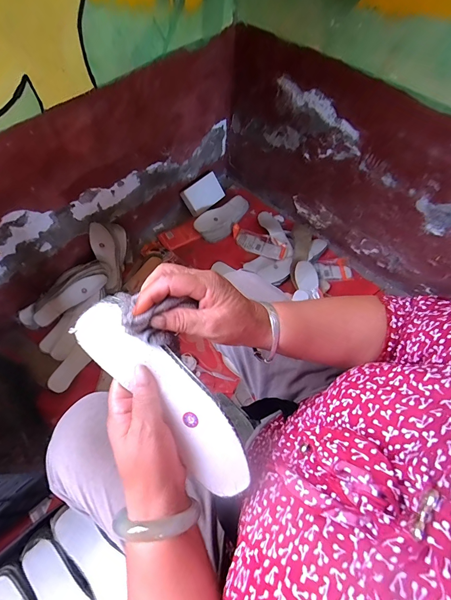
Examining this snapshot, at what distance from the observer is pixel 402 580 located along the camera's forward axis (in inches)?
6.92

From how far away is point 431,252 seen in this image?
86.5cm

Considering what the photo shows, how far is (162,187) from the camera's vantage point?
1.005m

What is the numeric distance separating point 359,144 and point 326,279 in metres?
0.416

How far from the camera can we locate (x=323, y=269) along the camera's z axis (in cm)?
104.6

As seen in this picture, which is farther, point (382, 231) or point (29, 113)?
point (382, 231)

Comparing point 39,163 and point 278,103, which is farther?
point 278,103

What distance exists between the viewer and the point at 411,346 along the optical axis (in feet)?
1.052

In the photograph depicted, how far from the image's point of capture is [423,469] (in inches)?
7.85

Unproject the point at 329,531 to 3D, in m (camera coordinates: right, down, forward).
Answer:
(0.074, 0.164, 0.225)

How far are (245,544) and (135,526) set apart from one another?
9.5 centimetres

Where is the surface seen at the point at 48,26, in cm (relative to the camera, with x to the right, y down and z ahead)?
(-31.6, -49.1, 51.2)

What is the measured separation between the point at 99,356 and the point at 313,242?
945mm

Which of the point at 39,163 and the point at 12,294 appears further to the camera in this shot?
the point at 12,294

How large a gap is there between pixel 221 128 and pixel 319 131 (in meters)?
0.362

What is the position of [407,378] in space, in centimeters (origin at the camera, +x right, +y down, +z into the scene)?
(15.5, 6.6, 26.7)

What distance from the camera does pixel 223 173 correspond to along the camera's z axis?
1209mm

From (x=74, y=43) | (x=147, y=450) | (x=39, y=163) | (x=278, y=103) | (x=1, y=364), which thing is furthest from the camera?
(x=278, y=103)

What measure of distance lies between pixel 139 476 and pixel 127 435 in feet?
0.107

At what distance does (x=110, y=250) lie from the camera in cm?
92.3

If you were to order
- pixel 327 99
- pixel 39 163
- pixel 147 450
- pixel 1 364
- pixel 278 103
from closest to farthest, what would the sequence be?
1. pixel 147 450
2. pixel 39 163
3. pixel 1 364
4. pixel 327 99
5. pixel 278 103

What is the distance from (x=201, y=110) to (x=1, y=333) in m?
0.880

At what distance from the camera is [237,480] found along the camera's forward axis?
0.934 feet
